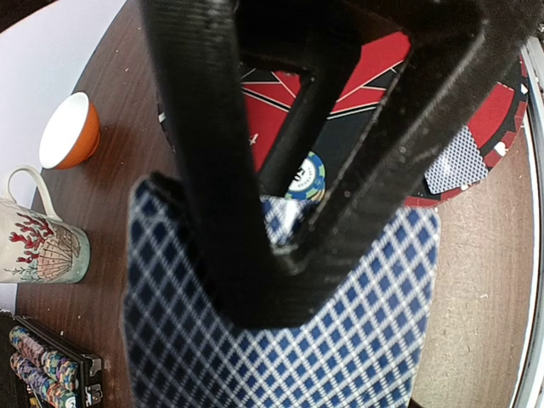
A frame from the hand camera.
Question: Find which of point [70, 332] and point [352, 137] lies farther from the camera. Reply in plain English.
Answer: That would be point [70, 332].

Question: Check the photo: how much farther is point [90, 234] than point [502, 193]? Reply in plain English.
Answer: My estimate is 4.3 inches.

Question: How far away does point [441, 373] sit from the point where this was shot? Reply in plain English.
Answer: Close to 7.3 inches.

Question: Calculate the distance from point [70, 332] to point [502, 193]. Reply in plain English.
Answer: About 20.5 inches, straight-line.

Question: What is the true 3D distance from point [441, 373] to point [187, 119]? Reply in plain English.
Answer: Close to 10.1 inches.

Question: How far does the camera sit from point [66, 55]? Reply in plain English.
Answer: It's 15.4 inches away.

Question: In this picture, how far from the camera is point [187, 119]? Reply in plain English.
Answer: It's about 1.2 inches away.

